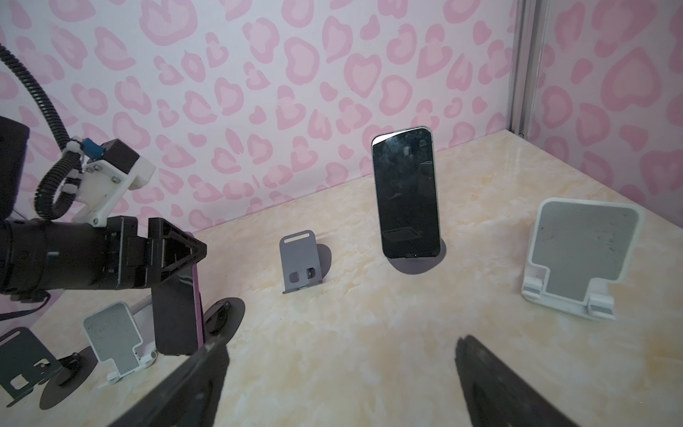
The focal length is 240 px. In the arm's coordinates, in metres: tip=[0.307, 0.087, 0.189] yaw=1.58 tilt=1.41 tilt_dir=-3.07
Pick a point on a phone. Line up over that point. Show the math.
Phone: at (404, 148)
Going straight down, the gripper lands: below the picture
Gap right in the picture ≈ 0.070 m
Gap up in the picture ≈ 0.222 m
Picture right, in the arm's axes = (cos(yaw), sin(yaw)) = (cos(1.58), sin(1.58)) = (-0.009, 1.000)
Picture up, in the arm's axes = (-sin(yaw), cos(yaw)) = (-1.000, -0.009)
Move = gap right × picture right + gap up × picture up = 0.070 × (-0.009, 1.000) + 0.222 × (-1.000, -0.009) = (-0.223, 0.068) m
Target = tip + move = (0.307, 0.087) + (-0.223, 0.068) = (0.084, 0.155) m
Length of the move = √((-0.223)² + 0.068²) = 0.233 m
Lined up before the move (within 0.02 m)? 0.233 ≥ 0.02, so no
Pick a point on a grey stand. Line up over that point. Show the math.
Grey stand: at (409, 265)
Going straight down, the gripper lands: below the picture
Gap right in the picture ≈ 0.045 m
Gap up in the picture ≈ 0.183 m
Picture right, in the arm's axes = (cos(yaw), sin(yaw)) = (cos(1.58), sin(1.58)) = (-0.009, 1.000)
Picture up, in the arm's axes = (-sin(yaw), cos(yaw)) = (-1.000, -0.009)
Move = gap right × picture right + gap up × picture up = 0.045 × (-0.009, 1.000) + 0.183 × (-1.000, -0.009) = (-0.183, 0.043) m
Target = tip + move = (0.307, 0.087) + (-0.183, 0.043) = (0.124, 0.130) m
Length of the move = √((-0.183)² + 0.043²) = 0.188 m
Lined up before the move (within 0.02 m)? 0.188 ≥ 0.02, so no
